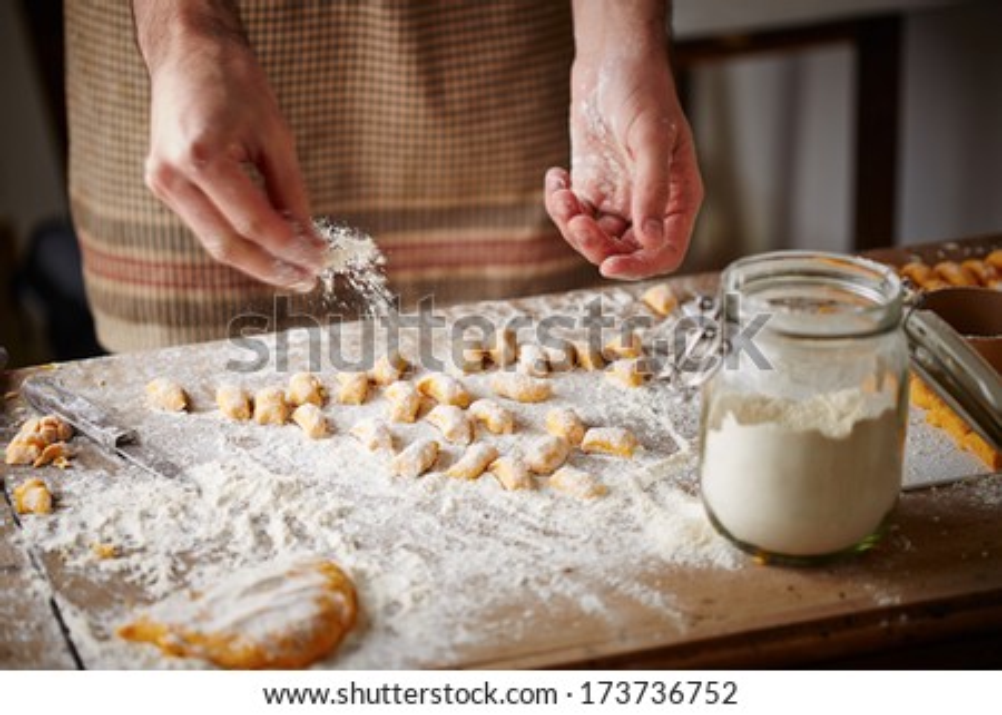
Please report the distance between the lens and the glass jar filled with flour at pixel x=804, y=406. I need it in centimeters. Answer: 93.1
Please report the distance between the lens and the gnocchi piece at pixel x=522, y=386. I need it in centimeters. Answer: 115.5
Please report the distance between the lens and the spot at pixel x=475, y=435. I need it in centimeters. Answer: 112.0
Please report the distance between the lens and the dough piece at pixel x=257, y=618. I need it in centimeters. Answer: 93.8
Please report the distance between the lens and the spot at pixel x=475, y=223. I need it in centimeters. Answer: 155.7
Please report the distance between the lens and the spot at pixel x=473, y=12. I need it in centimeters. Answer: 145.6
